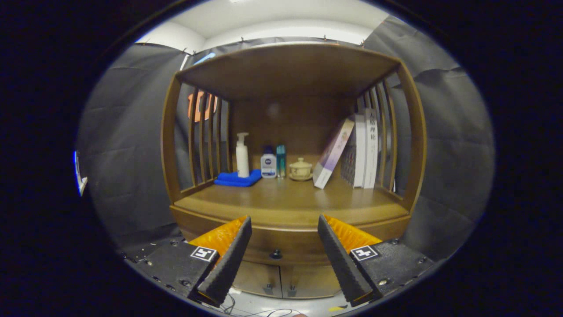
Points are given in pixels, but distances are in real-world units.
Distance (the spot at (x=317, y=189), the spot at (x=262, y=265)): 11.2 in
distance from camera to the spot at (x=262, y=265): 8.7 in
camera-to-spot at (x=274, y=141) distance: 22.1 in
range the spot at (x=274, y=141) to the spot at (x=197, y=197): 14.7 in
